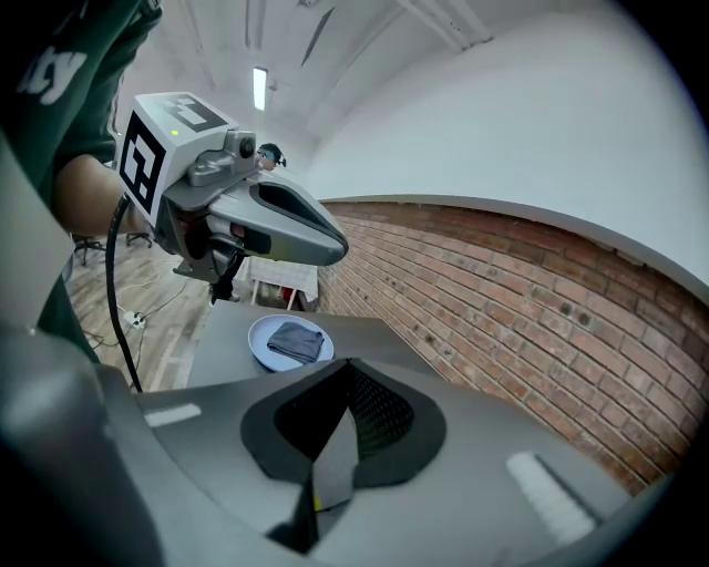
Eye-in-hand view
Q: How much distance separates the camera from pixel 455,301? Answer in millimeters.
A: 628 millimeters
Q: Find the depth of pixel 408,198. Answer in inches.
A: 33.2 inches
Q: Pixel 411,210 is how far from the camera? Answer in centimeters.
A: 91.2 centimeters
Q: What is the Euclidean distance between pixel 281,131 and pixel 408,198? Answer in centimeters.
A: 388.1 centimeters
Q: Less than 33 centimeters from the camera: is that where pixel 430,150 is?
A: No
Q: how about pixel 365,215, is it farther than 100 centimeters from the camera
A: Yes
